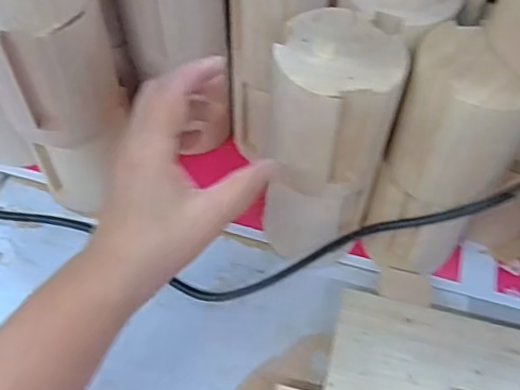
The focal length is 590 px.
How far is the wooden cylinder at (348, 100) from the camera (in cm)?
38.2
